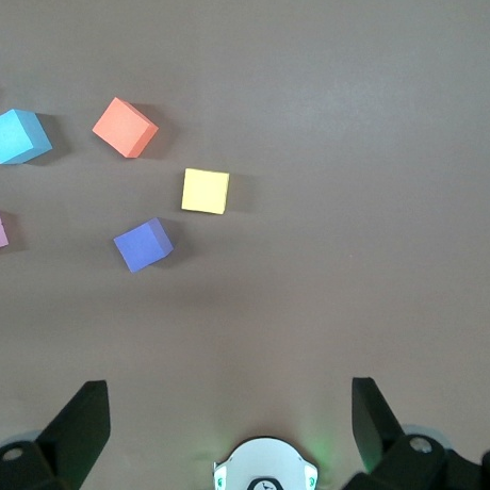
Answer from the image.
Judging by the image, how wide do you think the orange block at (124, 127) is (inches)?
Approximately 3.0 inches
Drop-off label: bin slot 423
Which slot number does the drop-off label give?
The label gives slot 423.
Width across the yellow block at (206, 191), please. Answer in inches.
Approximately 2.5 inches
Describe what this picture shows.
Several colored blocks lie on a plain gray surface, with two dark gripper fingers and a rounded white device at the bottom edge.
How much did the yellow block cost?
The photo can't show what it cost, so I can't tell.
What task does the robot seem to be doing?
Possibly picking up or sorting blocks
